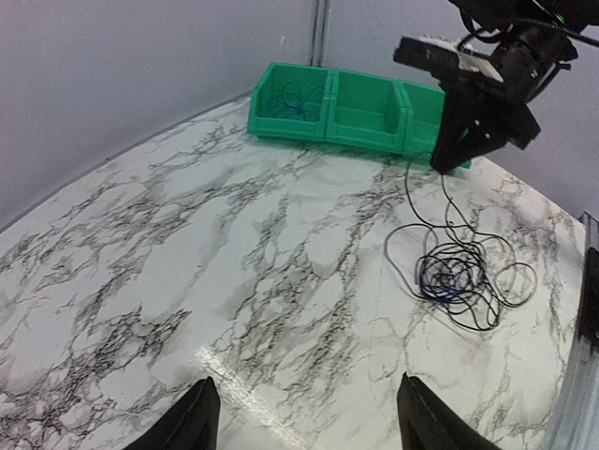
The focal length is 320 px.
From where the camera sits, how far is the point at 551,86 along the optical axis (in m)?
0.410

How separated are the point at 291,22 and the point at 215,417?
0.742 metres

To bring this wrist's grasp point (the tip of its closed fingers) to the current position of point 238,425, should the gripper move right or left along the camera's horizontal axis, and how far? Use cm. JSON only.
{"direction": "left", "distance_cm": 5.9}

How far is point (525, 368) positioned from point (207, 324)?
351 millimetres

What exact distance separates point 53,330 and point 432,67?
453 millimetres

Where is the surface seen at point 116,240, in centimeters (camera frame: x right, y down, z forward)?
(-23.7, 1.1, 34.8)

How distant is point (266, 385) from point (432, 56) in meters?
0.312

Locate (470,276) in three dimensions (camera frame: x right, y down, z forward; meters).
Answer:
(0.204, 0.055, 0.353)

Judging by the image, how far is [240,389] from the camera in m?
0.255

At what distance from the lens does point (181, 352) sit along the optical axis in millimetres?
271

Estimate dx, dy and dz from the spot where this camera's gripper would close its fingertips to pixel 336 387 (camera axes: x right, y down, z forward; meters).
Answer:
(0.027, 0.089, 0.170)

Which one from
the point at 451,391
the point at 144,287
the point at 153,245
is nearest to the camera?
the point at 451,391

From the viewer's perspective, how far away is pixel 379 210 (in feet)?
1.353

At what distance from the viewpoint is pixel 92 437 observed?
201 millimetres

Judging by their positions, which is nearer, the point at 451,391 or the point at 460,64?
the point at 460,64

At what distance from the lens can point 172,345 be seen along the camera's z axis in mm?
274

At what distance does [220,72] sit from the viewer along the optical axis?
0.559m

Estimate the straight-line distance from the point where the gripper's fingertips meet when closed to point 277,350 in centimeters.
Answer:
20.1

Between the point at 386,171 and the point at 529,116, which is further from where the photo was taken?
the point at 386,171

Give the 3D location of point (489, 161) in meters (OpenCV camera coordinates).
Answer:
(0.355, -0.134, 0.528)

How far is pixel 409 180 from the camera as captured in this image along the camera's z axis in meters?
0.461

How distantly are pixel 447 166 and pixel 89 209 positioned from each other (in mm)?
459

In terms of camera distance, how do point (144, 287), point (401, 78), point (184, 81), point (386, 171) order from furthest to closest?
point (401, 78) → point (184, 81) → point (386, 171) → point (144, 287)

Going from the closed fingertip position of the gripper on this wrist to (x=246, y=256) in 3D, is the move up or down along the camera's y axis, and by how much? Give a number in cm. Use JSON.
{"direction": "up", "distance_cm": 2.5}

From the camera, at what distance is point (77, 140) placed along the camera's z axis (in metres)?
0.404

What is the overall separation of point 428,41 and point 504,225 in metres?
0.322
